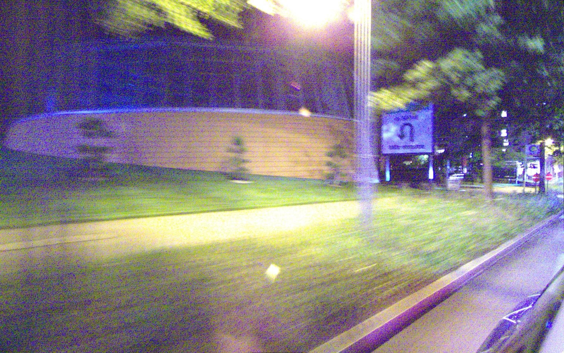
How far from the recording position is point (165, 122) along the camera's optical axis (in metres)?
17.4

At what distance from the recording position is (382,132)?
23.0 meters

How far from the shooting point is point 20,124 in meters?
20.7

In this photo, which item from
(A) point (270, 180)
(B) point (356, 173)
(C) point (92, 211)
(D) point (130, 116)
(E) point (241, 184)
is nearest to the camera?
(C) point (92, 211)

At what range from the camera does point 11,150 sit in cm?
1942

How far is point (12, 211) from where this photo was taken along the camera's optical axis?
21.6 feet

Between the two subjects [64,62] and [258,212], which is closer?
[64,62]

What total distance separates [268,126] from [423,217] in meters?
13.7

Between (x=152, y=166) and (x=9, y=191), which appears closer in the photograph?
(x=9, y=191)

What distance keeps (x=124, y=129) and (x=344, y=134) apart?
47.9 ft

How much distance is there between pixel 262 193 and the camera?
38.8 ft

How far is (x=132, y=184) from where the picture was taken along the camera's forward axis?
10.6 metres

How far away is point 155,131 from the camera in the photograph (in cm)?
1725

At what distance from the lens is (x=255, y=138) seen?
18087 mm

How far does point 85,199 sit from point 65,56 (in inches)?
281

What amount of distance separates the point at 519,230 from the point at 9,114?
3567cm

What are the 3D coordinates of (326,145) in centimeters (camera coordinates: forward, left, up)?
(2018, -336, 187)

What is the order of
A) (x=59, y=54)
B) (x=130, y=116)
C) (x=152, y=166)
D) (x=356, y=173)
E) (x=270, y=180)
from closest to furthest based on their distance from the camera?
(x=59, y=54)
(x=270, y=180)
(x=152, y=166)
(x=130, y=116)
(x=356, y=173)

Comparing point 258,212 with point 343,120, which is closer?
point 258,212

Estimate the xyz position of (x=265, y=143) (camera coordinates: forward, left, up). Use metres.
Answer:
(18.20, 0.79, 1.75)

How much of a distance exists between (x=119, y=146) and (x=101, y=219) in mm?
11863

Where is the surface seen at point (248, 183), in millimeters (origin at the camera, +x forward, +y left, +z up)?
(13318, 1377, -456)

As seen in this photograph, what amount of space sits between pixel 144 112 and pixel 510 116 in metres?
24.5
